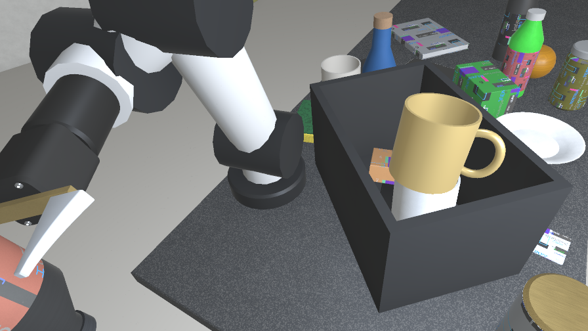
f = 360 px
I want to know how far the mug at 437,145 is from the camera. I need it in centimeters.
I'd estimate 40.0 centimetres.
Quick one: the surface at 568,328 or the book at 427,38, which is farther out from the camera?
The book at 427,38 is more distant.
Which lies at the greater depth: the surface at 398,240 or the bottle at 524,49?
The more distant is the bottle at 524,49.
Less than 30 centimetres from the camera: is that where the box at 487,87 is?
Nope
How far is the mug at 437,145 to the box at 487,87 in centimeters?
Estimated: 38.4 centimetres.
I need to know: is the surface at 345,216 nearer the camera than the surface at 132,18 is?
Nope
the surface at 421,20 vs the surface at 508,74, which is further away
My answer is the surface at 421,20.
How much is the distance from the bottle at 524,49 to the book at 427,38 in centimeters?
My estimate is 31.9 centimetres.
